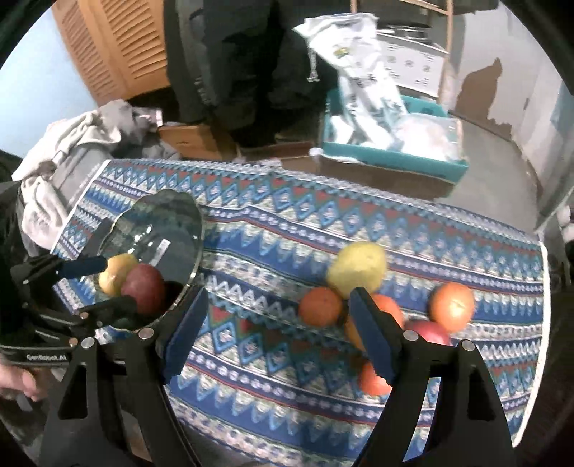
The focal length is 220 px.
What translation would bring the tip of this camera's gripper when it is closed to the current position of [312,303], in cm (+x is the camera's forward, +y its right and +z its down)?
(10.0, 3.7, 4.0)

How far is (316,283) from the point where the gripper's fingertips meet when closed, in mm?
160

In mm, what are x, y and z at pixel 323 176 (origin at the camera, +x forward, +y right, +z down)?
(341, 73, -88)

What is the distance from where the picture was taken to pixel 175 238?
0.349m

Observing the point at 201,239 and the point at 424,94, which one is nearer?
the point at 201,239

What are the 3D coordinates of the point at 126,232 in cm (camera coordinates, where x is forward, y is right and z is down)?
(35.0, -28.8, 0.1)

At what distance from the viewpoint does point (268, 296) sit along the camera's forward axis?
10.60 inches

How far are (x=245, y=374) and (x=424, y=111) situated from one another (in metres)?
0.758

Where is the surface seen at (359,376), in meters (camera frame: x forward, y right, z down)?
(0.199, 0.092, 0.162)

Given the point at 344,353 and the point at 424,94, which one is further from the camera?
the point at 424,94

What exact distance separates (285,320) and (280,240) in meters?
0.109

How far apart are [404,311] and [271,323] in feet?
0.578

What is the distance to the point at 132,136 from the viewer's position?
2.295 feet

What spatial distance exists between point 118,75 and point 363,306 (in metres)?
1.129

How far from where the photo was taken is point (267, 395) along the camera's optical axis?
0.209m

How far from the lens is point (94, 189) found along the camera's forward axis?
448mm

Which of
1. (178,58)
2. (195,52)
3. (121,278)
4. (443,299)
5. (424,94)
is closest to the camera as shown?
(443,299)

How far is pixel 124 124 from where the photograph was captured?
25.22 inches

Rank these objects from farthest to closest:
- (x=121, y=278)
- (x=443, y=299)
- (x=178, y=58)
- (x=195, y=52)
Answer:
(x=178, y=58), (x=195, y=52), (x=121, y=278), (x=443, y=299)

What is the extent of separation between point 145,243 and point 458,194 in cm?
109.0

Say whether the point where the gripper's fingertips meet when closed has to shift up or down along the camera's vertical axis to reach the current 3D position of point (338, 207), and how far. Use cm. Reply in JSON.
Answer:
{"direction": "up", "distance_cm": 7.3}

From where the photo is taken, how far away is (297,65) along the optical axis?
0.441 metres

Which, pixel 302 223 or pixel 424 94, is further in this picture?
pixel 424 94

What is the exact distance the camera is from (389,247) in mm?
285

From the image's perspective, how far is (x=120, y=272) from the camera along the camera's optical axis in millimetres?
280

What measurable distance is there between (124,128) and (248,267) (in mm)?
806

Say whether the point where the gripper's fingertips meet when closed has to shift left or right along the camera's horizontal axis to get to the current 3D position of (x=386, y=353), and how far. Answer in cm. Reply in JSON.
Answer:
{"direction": "right", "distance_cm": 3.9}
